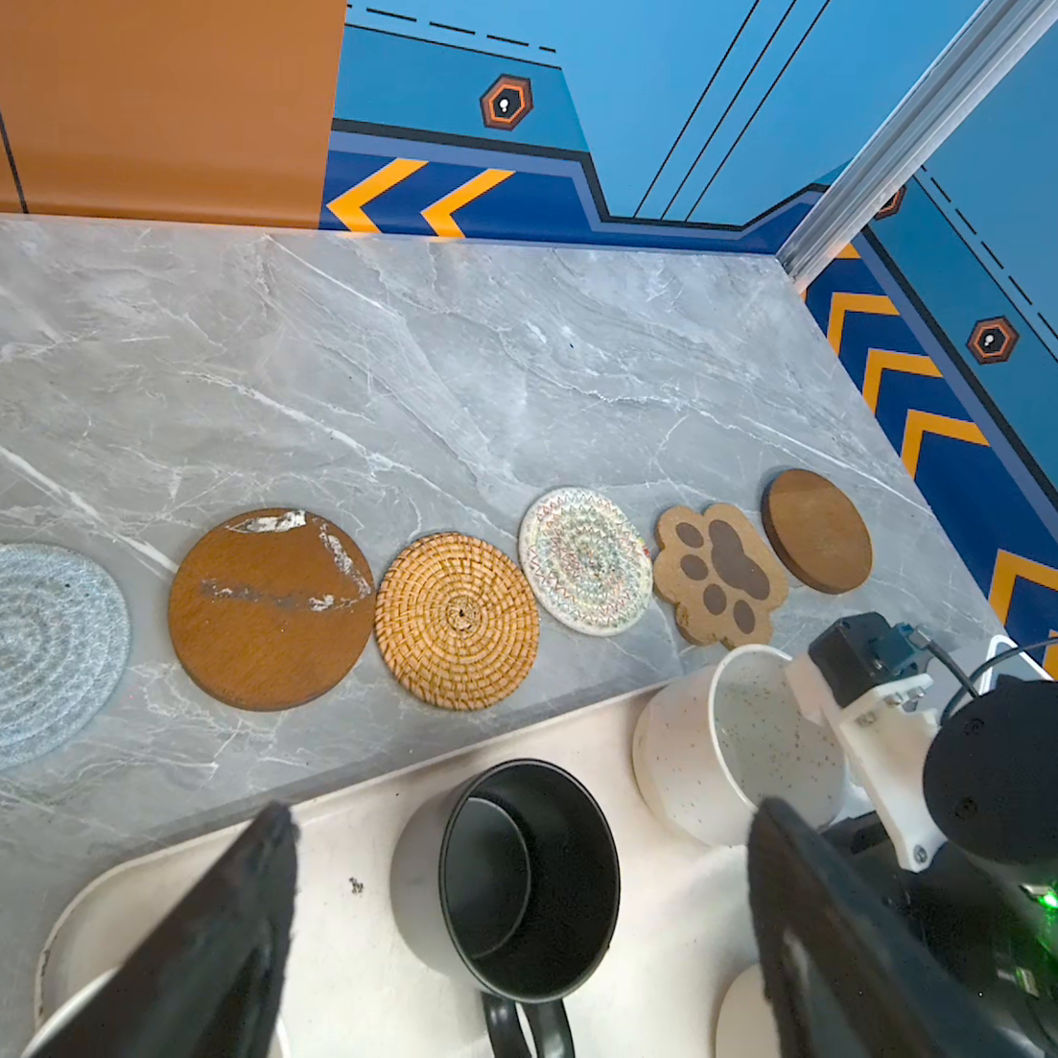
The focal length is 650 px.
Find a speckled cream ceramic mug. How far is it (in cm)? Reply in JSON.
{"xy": [699, 752], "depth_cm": 33.8}
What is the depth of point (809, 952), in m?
0.08
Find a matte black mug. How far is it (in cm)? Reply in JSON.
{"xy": [507, 859], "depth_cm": 35.1}
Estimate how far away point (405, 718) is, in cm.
37.2
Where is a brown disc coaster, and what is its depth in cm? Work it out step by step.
Position in the image: (457, 604)
Opposite edges: (458, 533), (458, 709)
Apparent size = 709 - 533 = 176 px
Real size ≈ 10.4 cm
Distance from the camera = focal length · real size / apparent size = 650 · 10.4 / 176 = 38.4 cm
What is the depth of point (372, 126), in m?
0.50
